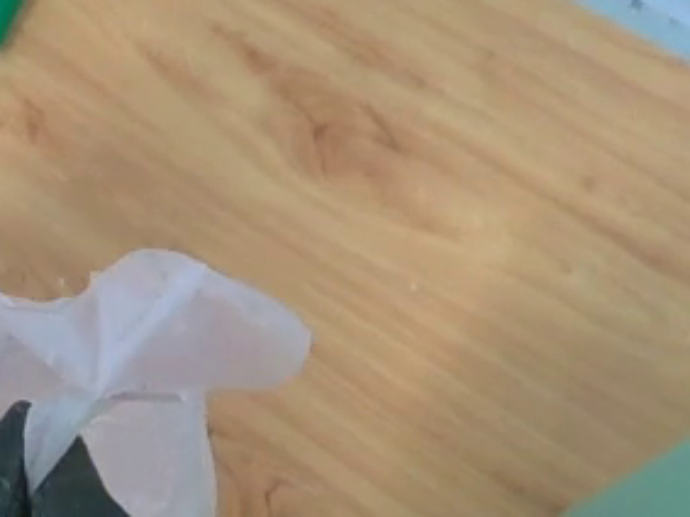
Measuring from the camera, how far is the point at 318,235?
0.568 metres

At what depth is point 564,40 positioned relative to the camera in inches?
25.13

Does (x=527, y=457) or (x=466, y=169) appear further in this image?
(x=466, y=169)

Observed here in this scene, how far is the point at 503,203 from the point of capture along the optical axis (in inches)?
23.32

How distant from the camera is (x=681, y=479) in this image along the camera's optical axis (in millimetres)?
351

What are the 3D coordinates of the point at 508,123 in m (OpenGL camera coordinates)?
(0.084, 0.073, -0.612)

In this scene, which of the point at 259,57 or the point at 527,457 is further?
the point at 259,57

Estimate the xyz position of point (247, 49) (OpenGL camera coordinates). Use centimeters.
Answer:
(-5.7, 11.9, -60.4)

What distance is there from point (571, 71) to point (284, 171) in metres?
0.172

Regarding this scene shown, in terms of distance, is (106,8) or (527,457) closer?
(527,457)

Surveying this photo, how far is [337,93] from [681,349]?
21.9 cm

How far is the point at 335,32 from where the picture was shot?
2.027 feet

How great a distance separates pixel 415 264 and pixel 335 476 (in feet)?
0.397

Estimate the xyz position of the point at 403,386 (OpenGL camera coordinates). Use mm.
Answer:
(26, -64, -544)

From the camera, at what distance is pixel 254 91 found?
1.952 feet

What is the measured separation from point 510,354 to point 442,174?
0.104 metres

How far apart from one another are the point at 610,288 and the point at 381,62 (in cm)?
17.2

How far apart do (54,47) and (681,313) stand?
0.361 m

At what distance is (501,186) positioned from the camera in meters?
0.596

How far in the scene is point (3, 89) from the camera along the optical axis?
1.869 ft

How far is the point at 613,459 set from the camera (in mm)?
548
